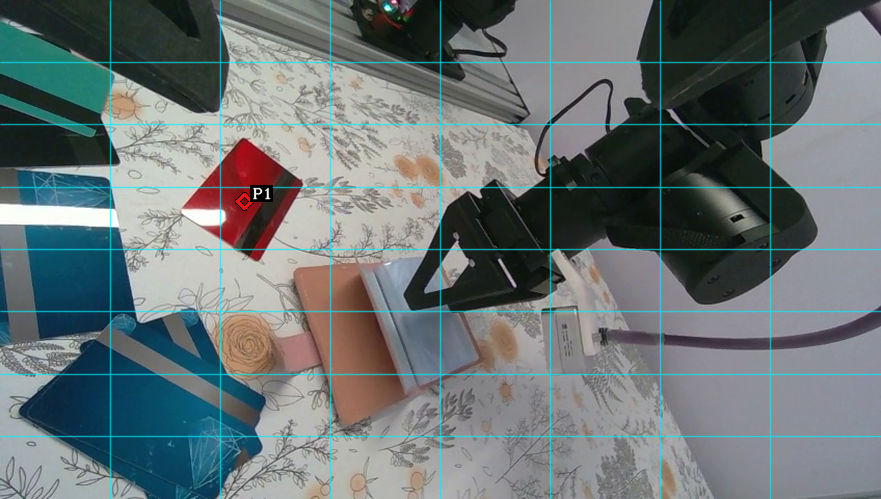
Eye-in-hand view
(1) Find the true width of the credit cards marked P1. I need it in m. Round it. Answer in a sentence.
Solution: A grasp on the credit cards marked P1 requires a jaw opening of about 0.05 metres.
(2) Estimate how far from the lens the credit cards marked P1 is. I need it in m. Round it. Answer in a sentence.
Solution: The estimated depth of the credit cards marked P1 from the camera is 0.30 metres.
